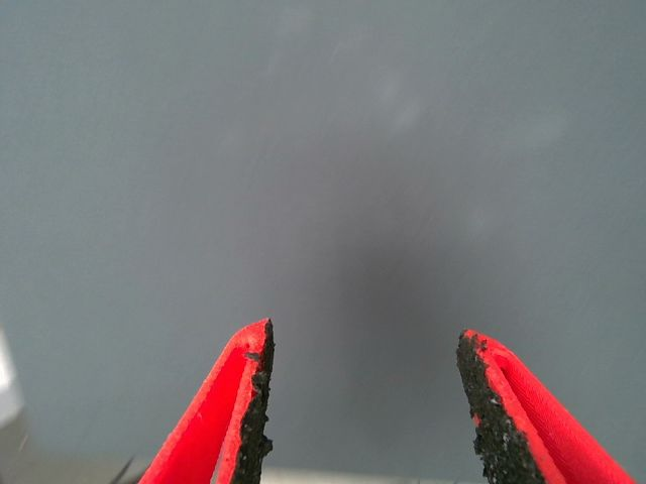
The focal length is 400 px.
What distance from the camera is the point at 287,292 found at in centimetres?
28.9

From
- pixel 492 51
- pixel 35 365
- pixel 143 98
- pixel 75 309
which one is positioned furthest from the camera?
pixel 35 365

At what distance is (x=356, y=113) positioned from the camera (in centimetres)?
25.2

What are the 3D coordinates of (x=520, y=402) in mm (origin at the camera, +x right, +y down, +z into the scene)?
(36, 30, 75)

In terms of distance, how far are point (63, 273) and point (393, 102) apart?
301 mm

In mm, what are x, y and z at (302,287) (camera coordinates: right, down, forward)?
(-20, 30, 286)

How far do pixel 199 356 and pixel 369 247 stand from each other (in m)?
0.166

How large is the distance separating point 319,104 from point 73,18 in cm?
19.4

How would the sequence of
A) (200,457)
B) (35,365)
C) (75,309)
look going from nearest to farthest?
(200,457) < (75,309) < (35,365)

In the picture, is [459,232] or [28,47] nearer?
[459,232]

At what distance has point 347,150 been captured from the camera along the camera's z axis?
0.258 metres

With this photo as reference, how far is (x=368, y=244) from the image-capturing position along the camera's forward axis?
0.882ft

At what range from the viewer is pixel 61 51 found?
0.944 feet

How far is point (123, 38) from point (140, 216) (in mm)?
126

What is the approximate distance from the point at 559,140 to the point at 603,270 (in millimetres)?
83

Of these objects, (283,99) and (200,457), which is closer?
(200,457)

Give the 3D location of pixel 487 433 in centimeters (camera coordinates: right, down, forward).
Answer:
(3.1, 3.7, 7.8)

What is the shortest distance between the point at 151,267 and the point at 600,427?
0.339m

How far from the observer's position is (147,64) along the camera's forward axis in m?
0.277

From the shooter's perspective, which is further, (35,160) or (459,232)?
(35,160)

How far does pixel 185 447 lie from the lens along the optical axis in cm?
6.2

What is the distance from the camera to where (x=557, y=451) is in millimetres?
67

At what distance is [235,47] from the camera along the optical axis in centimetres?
26.2
